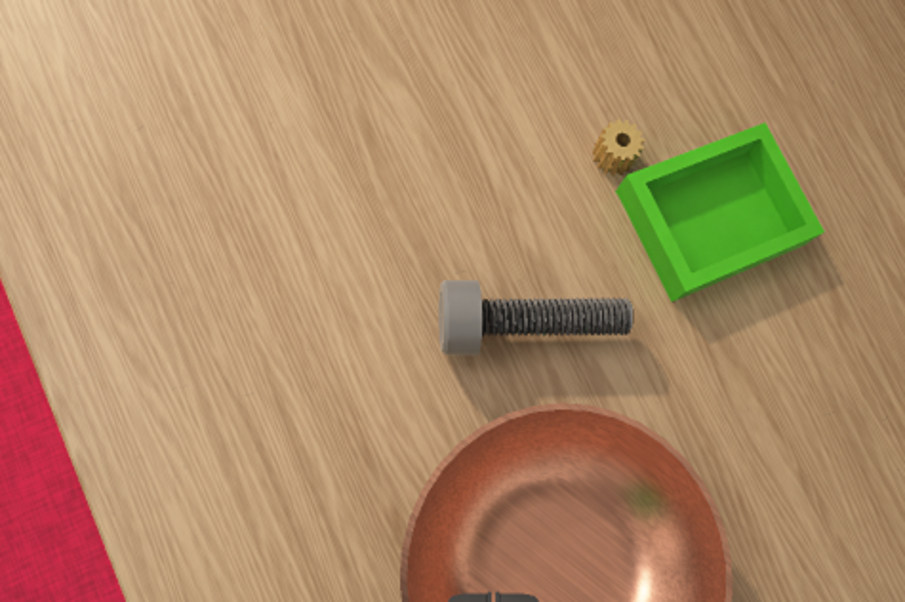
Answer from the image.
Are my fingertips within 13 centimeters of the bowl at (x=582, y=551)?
No
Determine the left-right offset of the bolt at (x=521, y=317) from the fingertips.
Right by 1.4 centimeters
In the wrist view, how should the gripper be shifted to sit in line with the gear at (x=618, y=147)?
Right by 6.9 centimeters, then up by 7.9 centimeters
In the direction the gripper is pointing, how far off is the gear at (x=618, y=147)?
28.7 centimeters
